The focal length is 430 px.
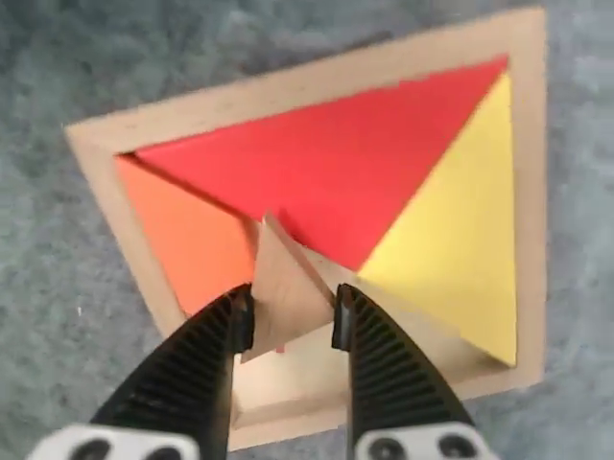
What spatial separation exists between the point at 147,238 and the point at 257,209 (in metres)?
0.032

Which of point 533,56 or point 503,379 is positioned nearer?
point 533,56

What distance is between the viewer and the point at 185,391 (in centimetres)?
8.7

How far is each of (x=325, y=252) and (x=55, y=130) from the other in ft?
0.267

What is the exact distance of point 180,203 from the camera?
11.9 centimetres

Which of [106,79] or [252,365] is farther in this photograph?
[252,365]

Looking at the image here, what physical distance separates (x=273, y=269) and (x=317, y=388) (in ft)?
0.218

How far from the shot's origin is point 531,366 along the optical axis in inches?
6.15

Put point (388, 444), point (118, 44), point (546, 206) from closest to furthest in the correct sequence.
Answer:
1. point (388, 444)
2. point (118, 44)
3. point (546, 206)

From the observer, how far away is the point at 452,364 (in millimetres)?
159

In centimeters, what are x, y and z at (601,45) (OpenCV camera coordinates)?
(8.4, -5.0, 12.2)

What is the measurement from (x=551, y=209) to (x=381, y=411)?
0.319 ft

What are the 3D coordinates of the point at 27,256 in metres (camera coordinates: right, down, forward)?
(-0.083, 0.009, 0.132)

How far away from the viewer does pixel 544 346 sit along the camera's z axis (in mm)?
165

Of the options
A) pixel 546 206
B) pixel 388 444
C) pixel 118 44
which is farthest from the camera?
pixel 546 206

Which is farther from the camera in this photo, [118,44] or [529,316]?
[529,316]

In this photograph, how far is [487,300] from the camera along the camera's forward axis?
0.141 m

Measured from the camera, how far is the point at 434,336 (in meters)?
0.156

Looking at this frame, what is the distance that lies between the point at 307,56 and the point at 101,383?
0.129 m

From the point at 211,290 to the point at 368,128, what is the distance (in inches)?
2.58

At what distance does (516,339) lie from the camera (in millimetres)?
151

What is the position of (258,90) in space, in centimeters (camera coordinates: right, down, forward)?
(-1.1, -3.4, 10.9)

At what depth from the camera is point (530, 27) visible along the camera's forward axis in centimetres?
10.9
